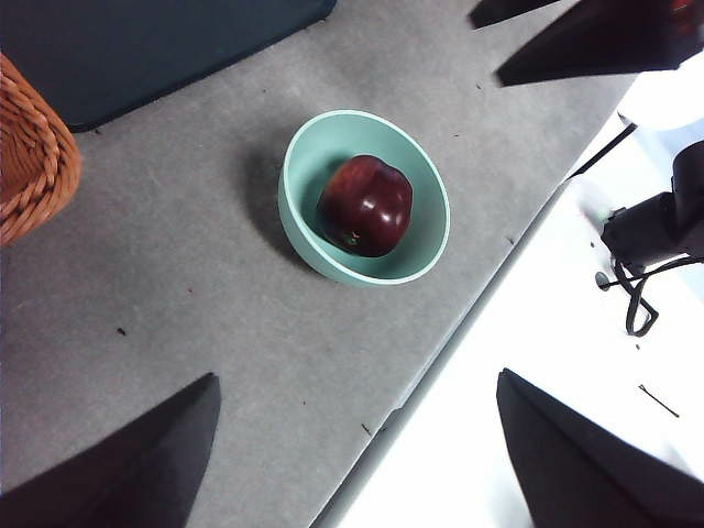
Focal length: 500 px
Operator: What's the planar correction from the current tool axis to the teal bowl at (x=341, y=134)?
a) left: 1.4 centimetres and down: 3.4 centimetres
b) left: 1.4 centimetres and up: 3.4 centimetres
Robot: b
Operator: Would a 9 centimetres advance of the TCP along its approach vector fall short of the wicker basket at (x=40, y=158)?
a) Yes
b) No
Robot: a
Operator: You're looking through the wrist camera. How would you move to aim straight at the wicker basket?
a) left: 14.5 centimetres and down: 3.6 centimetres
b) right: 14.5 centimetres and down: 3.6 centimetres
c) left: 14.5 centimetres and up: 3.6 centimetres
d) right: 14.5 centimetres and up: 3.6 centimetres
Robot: c
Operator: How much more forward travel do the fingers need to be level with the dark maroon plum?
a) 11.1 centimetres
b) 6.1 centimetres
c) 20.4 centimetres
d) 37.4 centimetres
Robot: c
